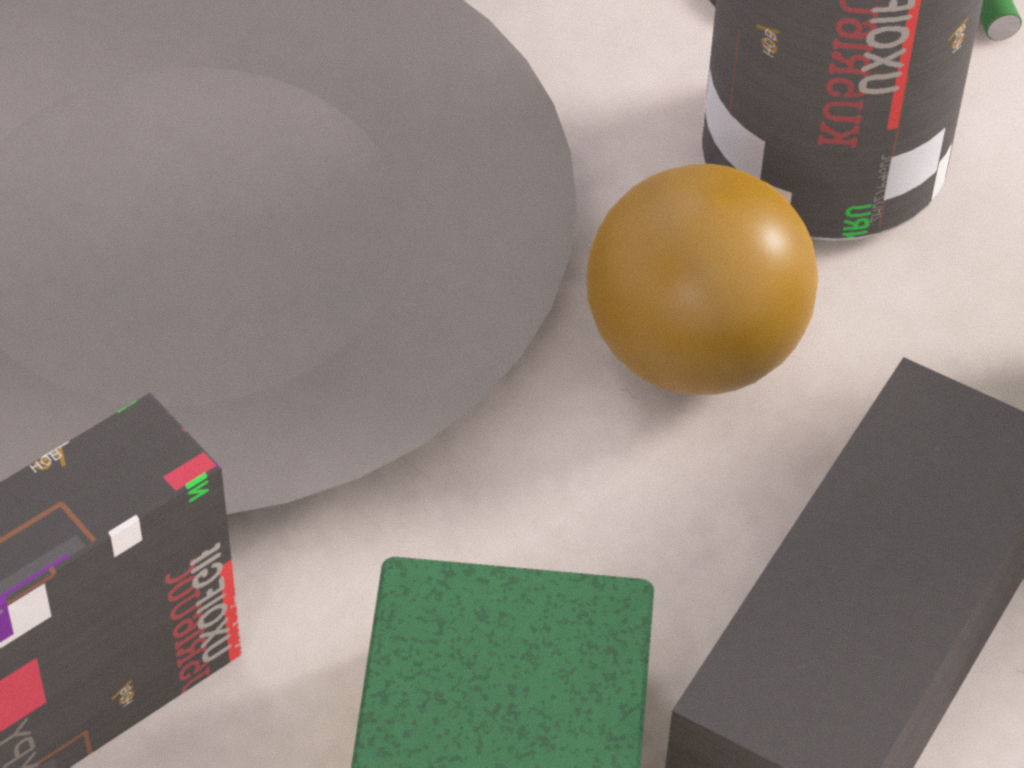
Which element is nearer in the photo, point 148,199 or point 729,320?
point 729,320

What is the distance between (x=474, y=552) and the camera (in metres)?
0.660

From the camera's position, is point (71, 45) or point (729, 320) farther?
point (71, 45)

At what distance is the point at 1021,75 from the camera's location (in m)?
0.761

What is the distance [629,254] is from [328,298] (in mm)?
89

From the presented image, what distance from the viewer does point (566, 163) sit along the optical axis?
71.4 cm

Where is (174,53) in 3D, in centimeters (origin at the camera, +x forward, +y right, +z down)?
(75.3, -9.2, -9.0)

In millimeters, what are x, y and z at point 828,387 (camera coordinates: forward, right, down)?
(692, 80, 1)

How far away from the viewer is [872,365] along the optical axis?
697 millimetres

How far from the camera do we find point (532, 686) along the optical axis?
59.4cm

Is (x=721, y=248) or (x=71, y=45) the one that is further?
(x=71, y=45)

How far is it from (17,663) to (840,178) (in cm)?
24.8

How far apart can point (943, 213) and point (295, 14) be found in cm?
18.4

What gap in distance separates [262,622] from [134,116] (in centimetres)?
16.4

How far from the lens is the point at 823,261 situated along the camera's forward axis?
28.28 inches

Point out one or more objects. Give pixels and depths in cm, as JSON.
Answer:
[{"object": "ball", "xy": [702, 279], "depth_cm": 64.8}]

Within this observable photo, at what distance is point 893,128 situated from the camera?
27.02 inches

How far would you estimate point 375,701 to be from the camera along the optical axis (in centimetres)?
59.1
